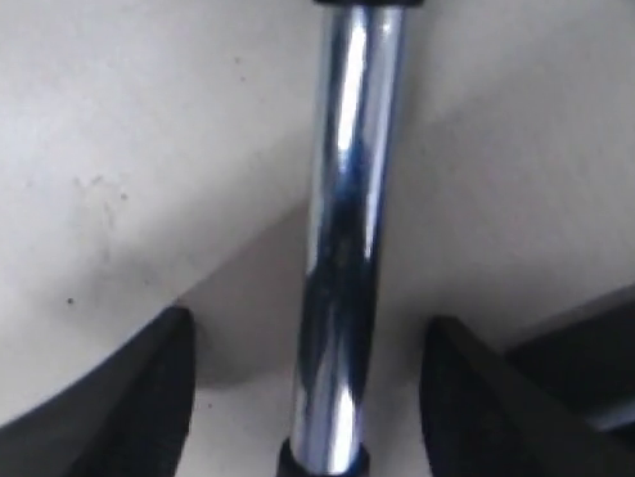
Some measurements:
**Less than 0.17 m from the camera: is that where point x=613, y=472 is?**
yep

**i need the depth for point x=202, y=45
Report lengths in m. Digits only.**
0.10

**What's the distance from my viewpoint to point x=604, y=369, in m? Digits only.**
0.11

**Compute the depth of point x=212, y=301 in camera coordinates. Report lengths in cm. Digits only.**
12

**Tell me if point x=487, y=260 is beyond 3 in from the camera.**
yep

